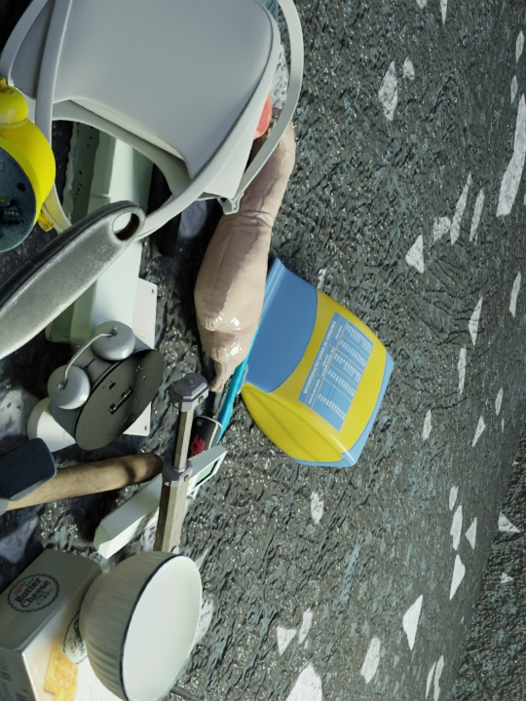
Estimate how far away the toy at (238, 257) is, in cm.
90.5
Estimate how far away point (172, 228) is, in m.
0.725
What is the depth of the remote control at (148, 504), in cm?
80.6
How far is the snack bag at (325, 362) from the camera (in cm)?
102.5
